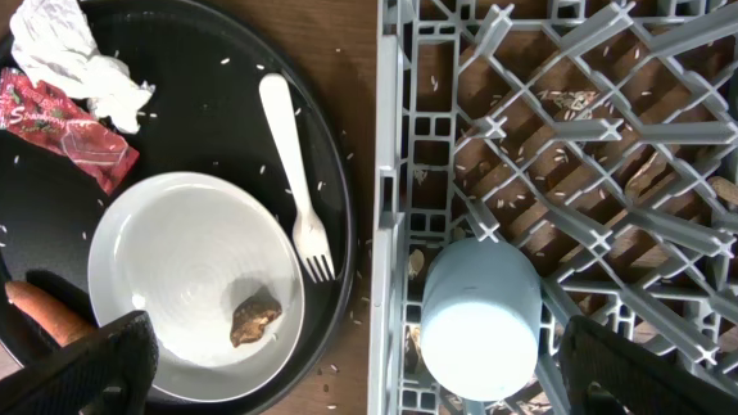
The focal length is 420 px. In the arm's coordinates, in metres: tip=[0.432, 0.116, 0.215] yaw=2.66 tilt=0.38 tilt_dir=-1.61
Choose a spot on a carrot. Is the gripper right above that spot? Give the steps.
Carrot: at (57, 319)
Spot straight below the gripper: (393, 230)
Offset right in the picture: about -0.292 m
Offset up in the picture: about -0.105 m
Picture right, in the arm's axes = (cos(yaw), sin(yaw)) = (cos(2.66), sin(2.66)) = (-0.886, 0.463)
Picture up, in the arm's axes = (-sin(yaw), cos(yaw)) = (-0.463, -0.886)
Move = offset right * picture right + offset up * picture up = -0.292 * (-0.886, 0.463) + (-0.105) * (-0.463, -0.886) = (0.307, -0.042) m
New position = tip + move = (0.432, 0.116) + (0.307, -0.042) = (0.739, 0.074) m
Distance to move = sqrt(0.307^2 + (-0.042)^2) = 0.310 m
Lined up (within 0.02 m)? 0.310 >= 0.02, so no
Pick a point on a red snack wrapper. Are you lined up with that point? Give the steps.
Red snack wrapper: at (40, 114)
Spot straight below the gripper: (393, 230)
Offset right in the picture: about -0.298 m
Offset up in the picture: about 0.068 m
Picture right, in the arm's axes = (cos(yaw), sin(yaw)) = (cos(2.66), sin(2.66)) = (-0.886, 0.463)
Picture up, in the arm's axes = (-sin(yaw), cos(yaw)) = (-0.463, -0.886)
Move = offset right * picture right + offset up * picture up = -0.298 * (-0.886, 0.463) + 0.068 * (-0.463, -0.886) = (0.233, -0.198) m
New position = tip + move = (0.432, 0.116) + (0.233, -0.198) = (0.665, -0.082) m
Distance to move = sqrt(0.233^2 + (-0.198)^2) = 0.306 m
Lined up (within 0.02 m)? 0.306 >= 0.02, so no
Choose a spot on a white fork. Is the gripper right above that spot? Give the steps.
White fork: at (274, 91)
Spot straight below the gripper: (393, 230)
Offset right in the picture: about -0.095 m
Offset up in the picture: about 0.082 m
Picture right, in the arm's axes = (cos(yaw), sin(yaw)) = (cos(2.66), sin(2.66)) = (-0.886, 0.463)
Picture up, in the arm's axes = (-sin(yaw), cos(yaw)) = (-0.463, -0.886)
Move = offset right * picture right + offset up * picture up = -0.095 * (-0.886, 0.463) + 0.082 * (-0.463, -0.886) = (0.046, -0.117) m
New position = tip + move = (0.432, 0.116) + (0.046, -0.117) = (0.478, -0.001) m
Distance to move = sqrt(0.046^2 + (-0.117)^2) = 0.126 m
Lined up (within 0.02 m)? 0.126 >= 0.02, so no
